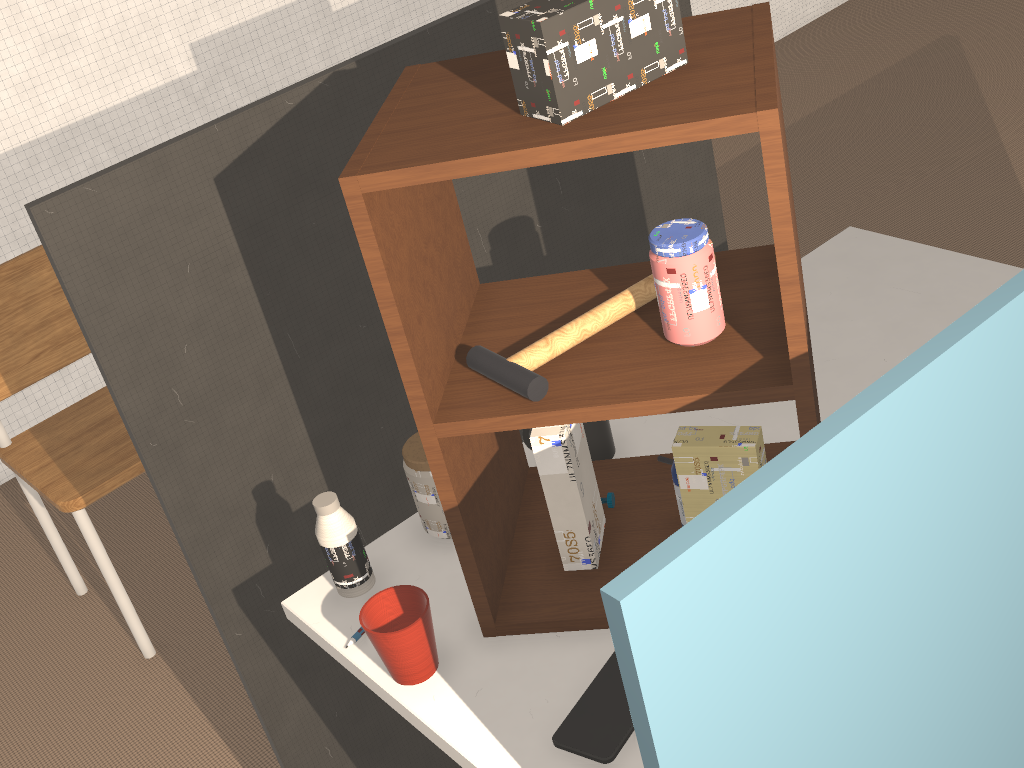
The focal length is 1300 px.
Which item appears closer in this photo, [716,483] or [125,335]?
[716,483]

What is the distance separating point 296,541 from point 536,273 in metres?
0.576

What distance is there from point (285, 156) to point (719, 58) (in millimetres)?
746

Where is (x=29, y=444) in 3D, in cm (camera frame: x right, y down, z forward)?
(-112.0, 14.0, 302.3)

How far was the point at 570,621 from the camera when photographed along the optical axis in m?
1.447

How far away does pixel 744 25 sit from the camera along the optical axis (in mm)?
1296

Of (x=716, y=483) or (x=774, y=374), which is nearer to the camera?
(x=774, y=374)

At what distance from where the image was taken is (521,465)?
167.3cm

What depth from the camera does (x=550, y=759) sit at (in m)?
1.304

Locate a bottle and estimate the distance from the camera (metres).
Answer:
(342, 547), 1.553 metres

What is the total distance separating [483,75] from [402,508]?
0.919 m

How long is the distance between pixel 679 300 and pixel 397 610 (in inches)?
18.69

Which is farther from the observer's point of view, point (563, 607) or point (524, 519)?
point (524, 519)

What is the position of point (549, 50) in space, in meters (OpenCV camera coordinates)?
(0.033, -0.292, 1.139)

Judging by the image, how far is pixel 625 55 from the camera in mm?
1191

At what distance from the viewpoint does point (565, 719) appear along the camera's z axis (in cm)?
133.4

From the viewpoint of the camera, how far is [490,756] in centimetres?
132.6

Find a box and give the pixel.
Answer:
(588,52)

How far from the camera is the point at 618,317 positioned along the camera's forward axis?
4.615 ft
